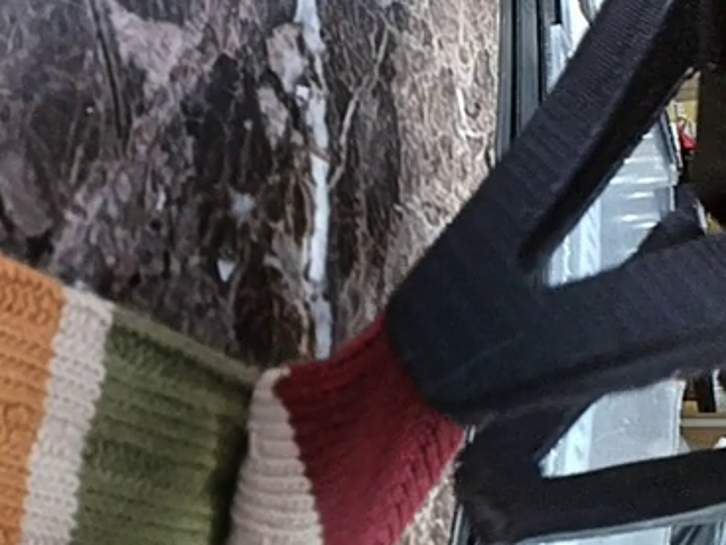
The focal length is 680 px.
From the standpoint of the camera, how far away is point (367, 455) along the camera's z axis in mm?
79

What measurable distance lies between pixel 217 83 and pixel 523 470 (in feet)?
0.25

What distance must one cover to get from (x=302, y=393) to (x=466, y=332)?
0.02 meters

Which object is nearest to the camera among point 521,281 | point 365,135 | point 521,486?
point 521,281

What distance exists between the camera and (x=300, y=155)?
0.12m

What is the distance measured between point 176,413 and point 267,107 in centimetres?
6.3

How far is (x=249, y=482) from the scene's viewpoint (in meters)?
0.08

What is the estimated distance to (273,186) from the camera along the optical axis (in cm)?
11.6

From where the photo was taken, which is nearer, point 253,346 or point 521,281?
point 521,281

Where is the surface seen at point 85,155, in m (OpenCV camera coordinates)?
(-0.036, -0.016, 0.083)

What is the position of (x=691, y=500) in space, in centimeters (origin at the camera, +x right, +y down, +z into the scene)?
(5.2, 3.4, 9.4)

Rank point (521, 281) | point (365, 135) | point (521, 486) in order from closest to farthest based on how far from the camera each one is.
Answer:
point (521, 281) → point (521, 486) → point (365, 135)

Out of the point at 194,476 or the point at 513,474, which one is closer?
the point at 194,476

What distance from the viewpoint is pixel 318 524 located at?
77 mm

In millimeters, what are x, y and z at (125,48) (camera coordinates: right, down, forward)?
(-33, -33, 90)

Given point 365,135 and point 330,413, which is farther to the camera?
point 365,135

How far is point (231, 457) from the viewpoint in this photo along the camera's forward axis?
81 mm

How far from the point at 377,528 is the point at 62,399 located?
0.141 feet

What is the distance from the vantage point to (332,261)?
129 millimetres

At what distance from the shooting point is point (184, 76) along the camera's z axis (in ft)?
0.33

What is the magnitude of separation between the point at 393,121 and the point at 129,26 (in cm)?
7.7

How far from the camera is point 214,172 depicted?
10.4cm

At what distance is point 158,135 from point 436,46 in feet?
0.37
